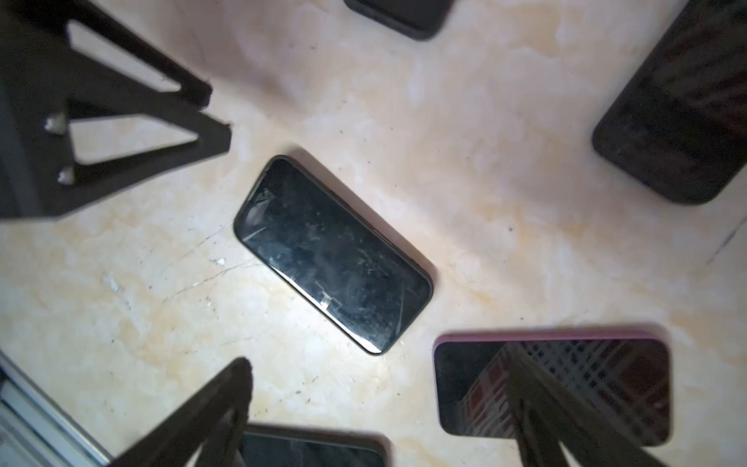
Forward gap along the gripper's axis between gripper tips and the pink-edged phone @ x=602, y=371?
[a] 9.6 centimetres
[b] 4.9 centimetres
[b]
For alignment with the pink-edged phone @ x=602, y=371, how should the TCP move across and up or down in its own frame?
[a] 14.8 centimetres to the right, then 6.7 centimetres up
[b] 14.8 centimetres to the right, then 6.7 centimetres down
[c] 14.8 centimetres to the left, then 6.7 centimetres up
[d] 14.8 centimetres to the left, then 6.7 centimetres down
[b]
